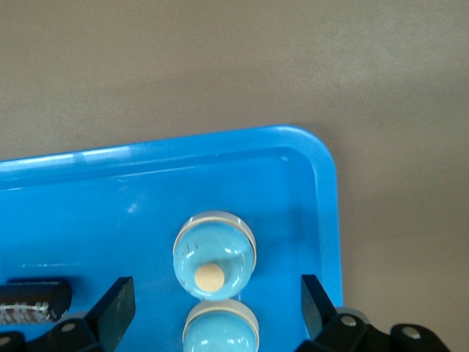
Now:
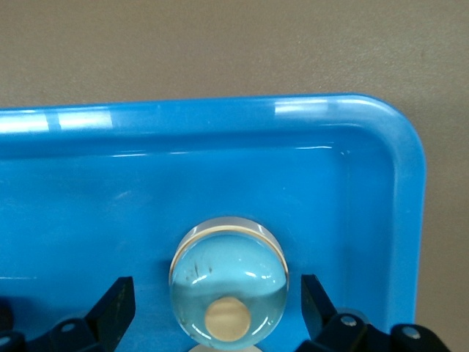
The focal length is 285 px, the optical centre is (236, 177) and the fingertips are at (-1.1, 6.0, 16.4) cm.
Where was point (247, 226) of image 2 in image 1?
[223, 217]
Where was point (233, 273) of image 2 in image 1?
[212, 248]
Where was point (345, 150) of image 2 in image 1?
[286, 159]
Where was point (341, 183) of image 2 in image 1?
[288, 182]
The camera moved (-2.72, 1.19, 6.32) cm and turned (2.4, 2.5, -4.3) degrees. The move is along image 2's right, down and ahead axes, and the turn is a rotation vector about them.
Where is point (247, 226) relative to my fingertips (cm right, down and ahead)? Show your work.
Match in image 1: (223, 217)
Lens distortion: small
With the camera's turn undone = (223, 217) rotated by (-2.4, -2.5, 4.3) degrees = (207, 228)
Shift in x = 207 - 247 = -40 px
Pixels from centre = 207 - 236 = -29 px
Depth = (focal length × move right - pixels from centre × move ahead) / shift = (285 × (-2.72) - (-29) × 6.32) / (-40) = (-775.2 - (-183.28)) / (-40) = -591.92 / (-40) = 14.8 cm
Right of the camera = (x - centre x) × depth / focal length = (247 - 236) × 14.8 / 285 = 0.6 cm
Down from the camera = (y - centre y) × depth / focal length = (226 - 177) × 14.8 / 285 = 2.5 cm
Offset = (right, down, depth) - fingertips = (0.6, 2.5, 14.8) - (-1.1, 6.0, 16.4) = (1.7, -3.5, -1.6) cm
Would closing now pinch that exact spot? no
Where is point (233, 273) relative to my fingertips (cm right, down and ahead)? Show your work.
Match in image 1: (212, 248)
Lens distortion: small
With the camera's turn undone = (212, 248) rotated by (-2.4, -2.5, 4.3) degrees = (193, 259)
Shift in x = 193 - 233 = -40 px
Pixels from centre = 193 - 236 = -43 px
Depth = (focal length × move right - pixels from centre × move ahead) / shift = (285 × (-2.72) - (-43) × 6.32) / (-40) = (-775.2 - (-271.76)) / (-40) = -503.44 / (-40) = 12.6 cm
Right of the camera = (x - centre x) × depth / focal length = (233 - 236) × 12.6 / 285 = -0.1 cm
Down from the camera = (y - centre y) × depth / focal length = (273 - 177) × 12.6 / 285 = 4.2 cm
Offset = (right, down, depth) - fingertips = (-0.1, 4.2, 12.6) - (-1.1, 6.0, 16.4) = (1.0, -1.8, -3.8) cm
Would closing now pinch that exact spot? no
